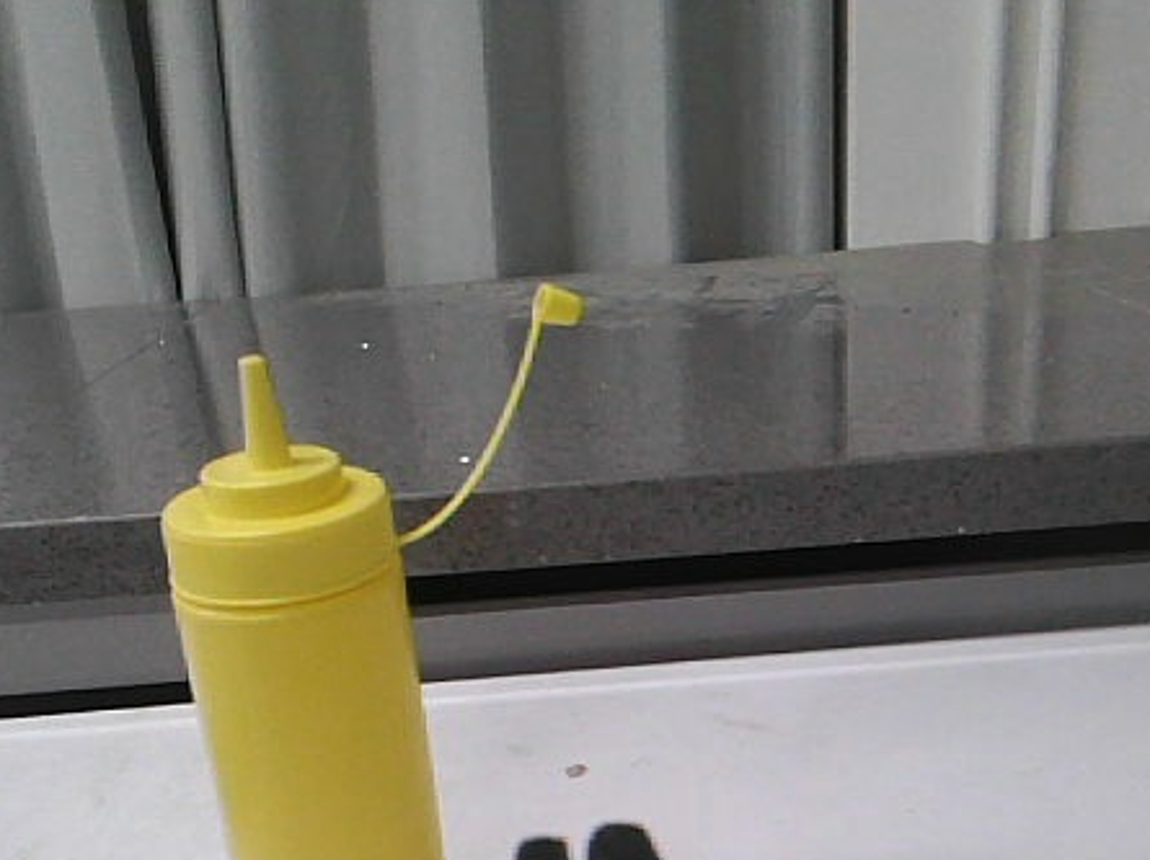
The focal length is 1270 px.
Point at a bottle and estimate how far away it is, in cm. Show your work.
Pixel: (288, 577)
Edge pixels: (199, 712), (416, 678)
Span in pixels = sqrt((416 - 199)**2 + (712 - 678)**2) = 220 px
True span ~ 5.9 cm
Depth = focal length * true span / span in pixels = 1270 * 5.9 / 220 = 34.1 cm
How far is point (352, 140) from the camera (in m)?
1.179
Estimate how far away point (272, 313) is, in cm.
104.8
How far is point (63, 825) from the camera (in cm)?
51.8
